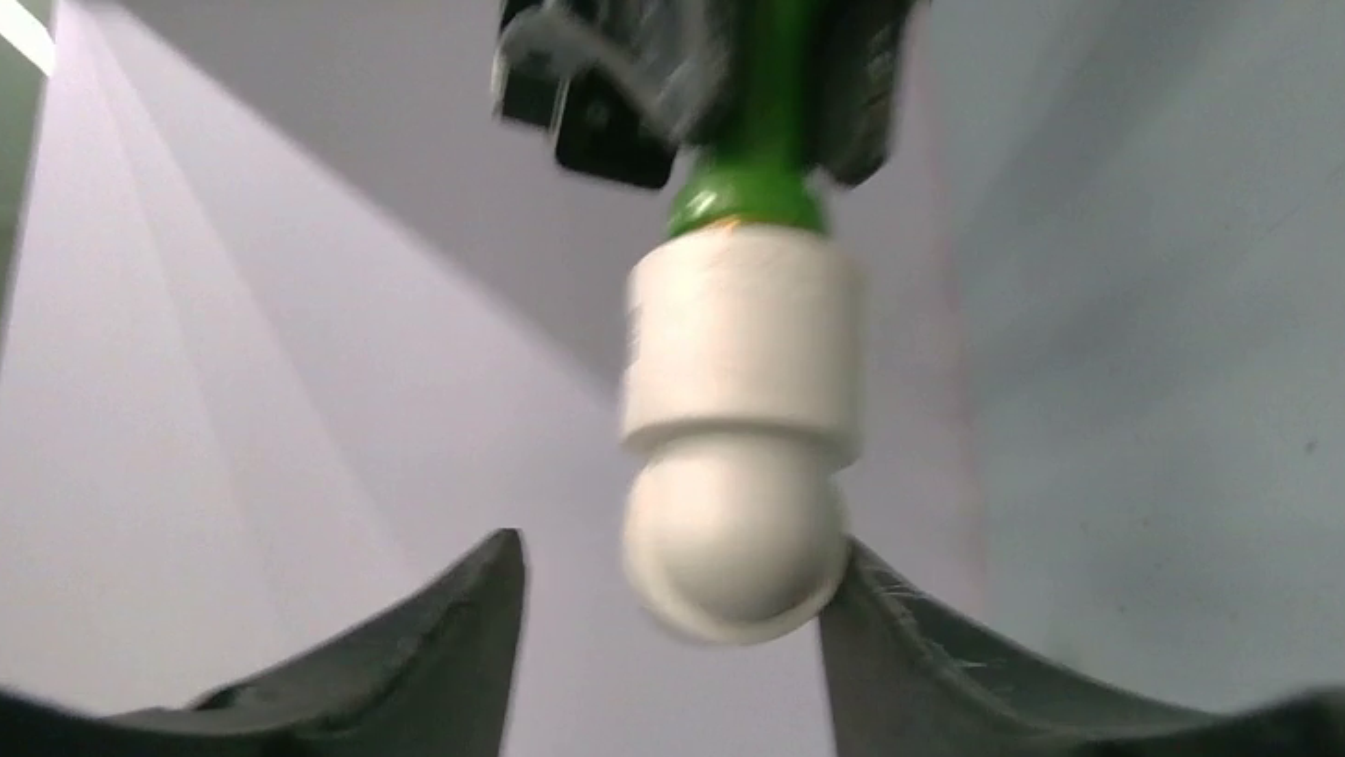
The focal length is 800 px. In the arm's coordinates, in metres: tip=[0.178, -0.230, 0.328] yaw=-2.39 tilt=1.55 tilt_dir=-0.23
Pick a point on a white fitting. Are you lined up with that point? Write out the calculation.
White fitting: pixel (745, 294)
Going straight down, the gripper lands: right of the picture
Error right in the picture ≈ 0.045 m (measured parallel to the ground, though from here the point appears left of the landing spot)
Error up in the picture ≈ 0.033 m
Picture right, in the arm's axes = (cos(yaw), sin(yaw)) = (cos(-2.39), sin(-2.39)) = (-0.731, -0.683)
Picture up, in the arm's axes = (-sin(yaw), cos(yaw)) = (0.683, -0.731)
Move = error right · picture right + error up · picture up = 0.045 · (-0.731, -0.683) + 0.033 · (0.683, -0.731) = (-0.010, -0.055) m
New position = tip + move = (0.178, -0.230) + (-0.010, -0.055) = (0.168, -0.285) m
Distance to move = √((-0.010)² + (-0.055)²) = 0.056 m
Lined up (within 0.02 m)? 0.056 ≥ 0.02, so no
